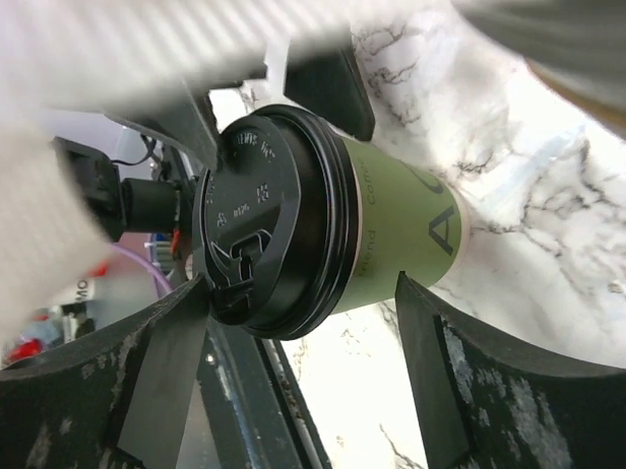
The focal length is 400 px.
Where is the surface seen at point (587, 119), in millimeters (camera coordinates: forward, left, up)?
(166, -116, 49)

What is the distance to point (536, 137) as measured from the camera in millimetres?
182

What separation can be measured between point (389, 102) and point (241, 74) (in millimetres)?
92

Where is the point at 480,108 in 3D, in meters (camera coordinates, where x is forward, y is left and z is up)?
(0.203, -0.086, 0.065)

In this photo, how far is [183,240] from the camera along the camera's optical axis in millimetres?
466

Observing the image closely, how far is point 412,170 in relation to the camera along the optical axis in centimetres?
18.1

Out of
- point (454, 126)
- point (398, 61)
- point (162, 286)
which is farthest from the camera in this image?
point (162, 286)

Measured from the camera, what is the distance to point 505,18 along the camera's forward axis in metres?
0.194

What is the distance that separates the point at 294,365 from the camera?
312 mm

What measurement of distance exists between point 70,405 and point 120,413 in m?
0.019

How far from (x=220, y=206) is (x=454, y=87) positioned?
0.467ft

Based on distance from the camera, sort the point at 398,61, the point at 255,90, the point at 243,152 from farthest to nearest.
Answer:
1. the point at 255,90
2. the point at 398,61
3. the point at 243,152

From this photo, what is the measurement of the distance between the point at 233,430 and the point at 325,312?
0.302 metres

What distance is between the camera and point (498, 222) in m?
0.194

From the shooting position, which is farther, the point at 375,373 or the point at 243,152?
the point at 375,373

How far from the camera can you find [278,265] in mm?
123

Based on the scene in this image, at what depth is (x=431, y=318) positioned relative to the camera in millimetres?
105

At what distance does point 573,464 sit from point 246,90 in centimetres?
38.2

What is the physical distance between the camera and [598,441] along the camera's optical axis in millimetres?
48

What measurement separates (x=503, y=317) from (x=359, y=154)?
0.375 ft

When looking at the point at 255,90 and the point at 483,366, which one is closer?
the point at 483,366

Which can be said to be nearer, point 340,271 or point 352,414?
point 340,271

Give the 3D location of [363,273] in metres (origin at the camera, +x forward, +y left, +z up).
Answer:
(0.136, -0.017, -0.013)
